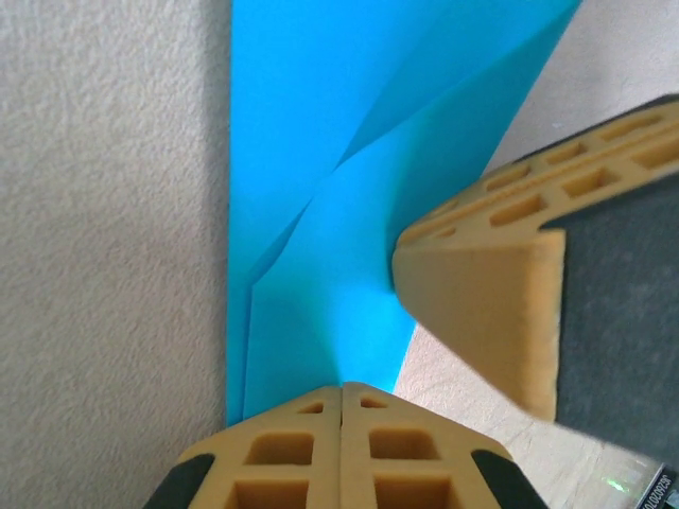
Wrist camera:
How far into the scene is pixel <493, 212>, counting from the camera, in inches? 3.1 in.
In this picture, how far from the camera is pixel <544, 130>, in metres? 0.122 m.
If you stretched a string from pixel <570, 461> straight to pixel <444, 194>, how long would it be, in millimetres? 175 mm.
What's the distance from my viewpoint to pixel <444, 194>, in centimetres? 9.9 cm.
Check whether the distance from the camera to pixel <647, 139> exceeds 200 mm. No.
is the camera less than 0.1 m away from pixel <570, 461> No.
